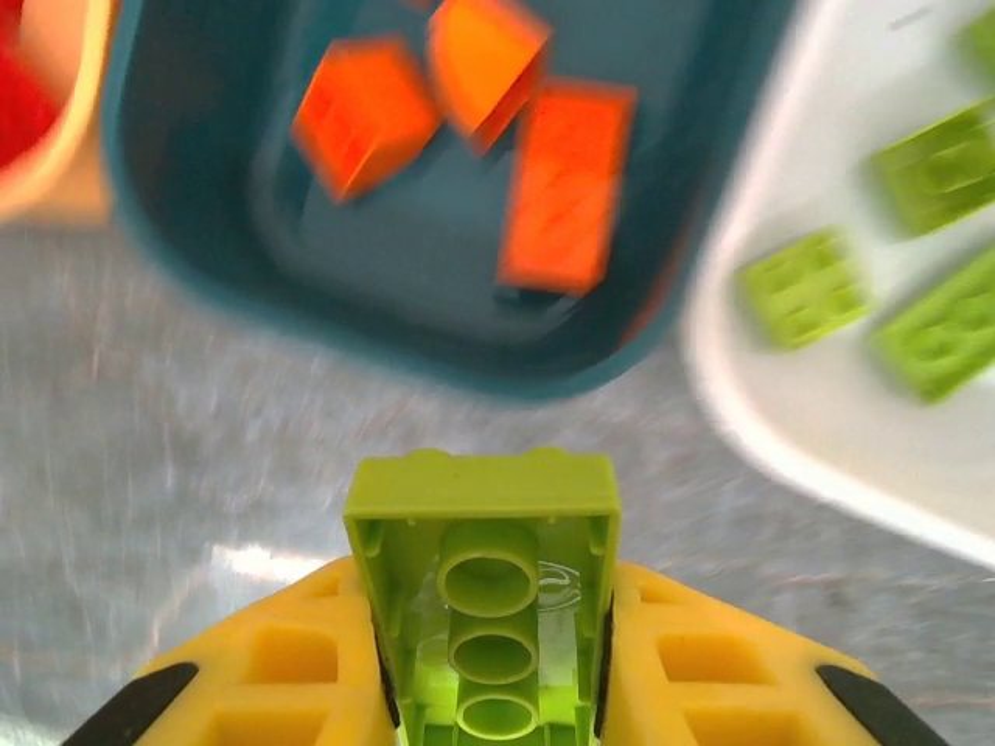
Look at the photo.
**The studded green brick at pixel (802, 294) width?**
3.3 centimeters.

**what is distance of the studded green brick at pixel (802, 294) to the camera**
19.8 centimeters.

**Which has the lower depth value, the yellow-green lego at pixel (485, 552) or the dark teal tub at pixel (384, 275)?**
The yellow-green lego.

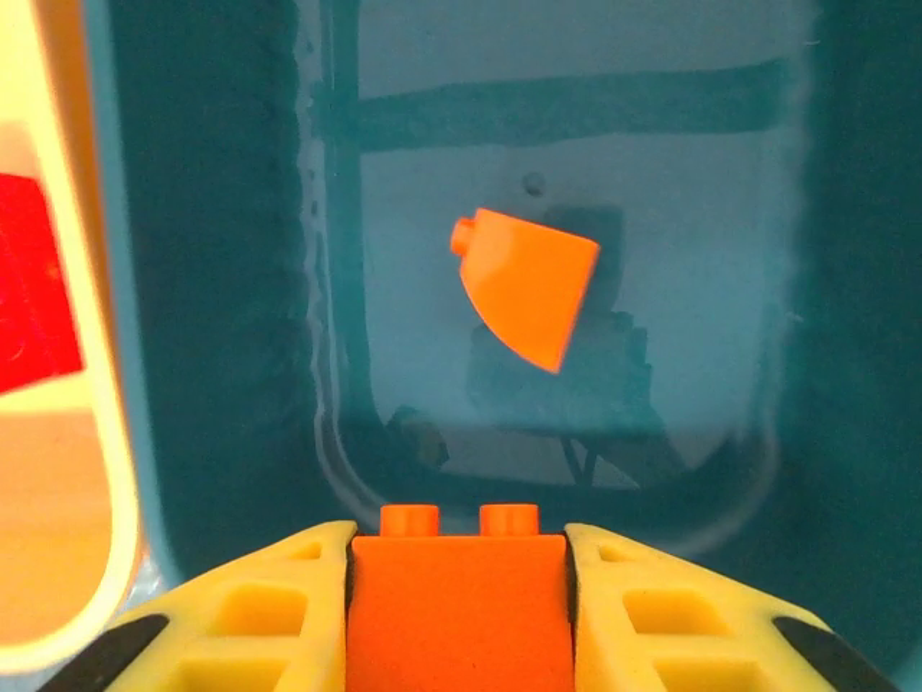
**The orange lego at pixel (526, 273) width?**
2.9 centimeters.

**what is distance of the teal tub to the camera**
16.2 centimeters.

